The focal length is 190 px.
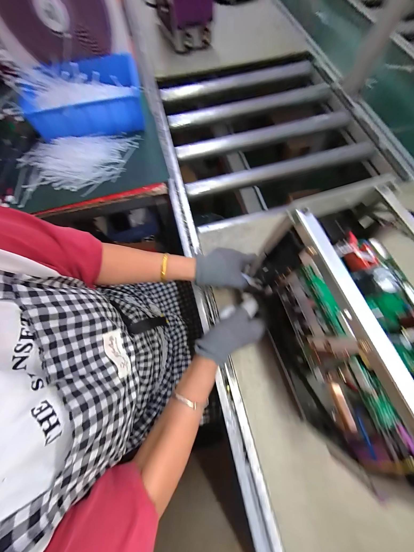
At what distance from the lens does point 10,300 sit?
187 millimetres

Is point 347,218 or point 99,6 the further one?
point 99,6

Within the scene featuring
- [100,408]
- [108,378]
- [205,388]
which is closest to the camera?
[100,408]

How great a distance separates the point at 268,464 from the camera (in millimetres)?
316

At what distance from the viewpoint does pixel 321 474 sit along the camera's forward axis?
12.12 inches

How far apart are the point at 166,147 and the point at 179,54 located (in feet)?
1.558

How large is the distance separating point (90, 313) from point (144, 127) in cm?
52.5

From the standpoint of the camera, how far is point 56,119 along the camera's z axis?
501 mm

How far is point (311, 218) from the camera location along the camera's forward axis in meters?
0.204

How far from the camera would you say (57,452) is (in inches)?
6.94

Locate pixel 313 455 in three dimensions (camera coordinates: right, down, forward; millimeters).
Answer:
(178, 299, 317)

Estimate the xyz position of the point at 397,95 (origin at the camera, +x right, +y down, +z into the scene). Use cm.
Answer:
(73.4, -69.6, 73.1)

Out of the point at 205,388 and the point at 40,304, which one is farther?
the point at 205,388

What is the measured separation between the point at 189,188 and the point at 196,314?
388mm

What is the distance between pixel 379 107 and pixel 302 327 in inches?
42.72

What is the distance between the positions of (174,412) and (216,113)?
0.855 m

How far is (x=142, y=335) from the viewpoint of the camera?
1.319 feet

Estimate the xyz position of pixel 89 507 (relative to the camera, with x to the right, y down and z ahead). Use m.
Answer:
(-0.125, 0.247, 0.202)

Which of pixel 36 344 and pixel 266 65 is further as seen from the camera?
pixel 266 65

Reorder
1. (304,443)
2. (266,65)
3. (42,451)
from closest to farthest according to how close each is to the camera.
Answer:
(42,451)
(304,443)
(266,65)

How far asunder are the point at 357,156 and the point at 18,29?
97.3 cm

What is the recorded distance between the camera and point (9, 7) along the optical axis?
1.482 ft

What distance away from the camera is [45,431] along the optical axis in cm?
16.6
